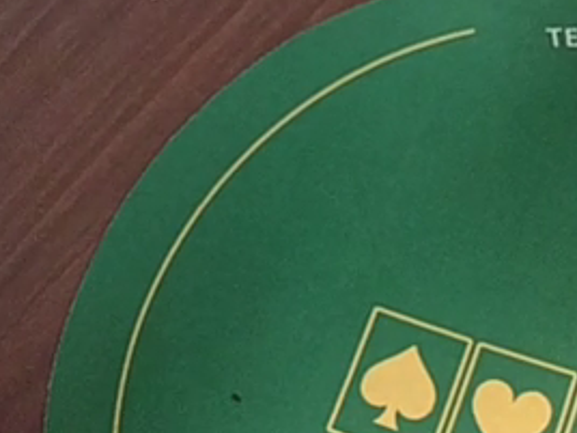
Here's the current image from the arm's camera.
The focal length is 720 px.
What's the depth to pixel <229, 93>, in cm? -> 35.1 centimetres.
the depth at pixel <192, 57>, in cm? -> 36.8 centimetres.
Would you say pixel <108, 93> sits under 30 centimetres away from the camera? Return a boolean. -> False
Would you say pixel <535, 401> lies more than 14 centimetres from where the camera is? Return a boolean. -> True
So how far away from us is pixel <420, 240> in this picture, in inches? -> 12.0 inches.
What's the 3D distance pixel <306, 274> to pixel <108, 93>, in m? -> 0.147 metres.
